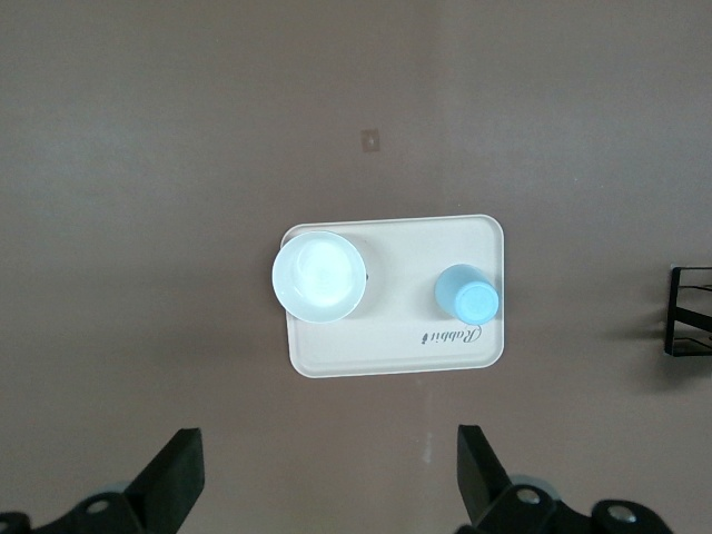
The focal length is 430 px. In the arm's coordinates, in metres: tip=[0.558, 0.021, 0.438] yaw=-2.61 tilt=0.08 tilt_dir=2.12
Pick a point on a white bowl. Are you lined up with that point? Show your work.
White bowl: at (319, 277)
Going straight down, the gripper lands at: (351, 265)
Gap right in the image ≈ -0.043 m
Gap up in the image ≈ -0.018 m
Image right, in the arm's axes = (cos(yaw), sin(yaw)) = (cos(-2.61), sin(-2.61)) = (-0.862, -0.507)
Image up, in the arm's axes = (-sin(yaw), cos(yaw)) = (0.507, -0.862)
Move = gap right × image right + gap up × image up = -0.043 × (-0.862, -0.507) + (-0.018) × (0.507, -0.862) = (0.028, 0.037) m
New position = tip + move = (0.558, 0.021) + (0.028, 0.037) = (0.586, 0.058) m
Length of the move = √(0.028² + 0.037²) = 0.046 m
Lined up (within 0.02 m)? 0.046 ≥ 0.02, so no
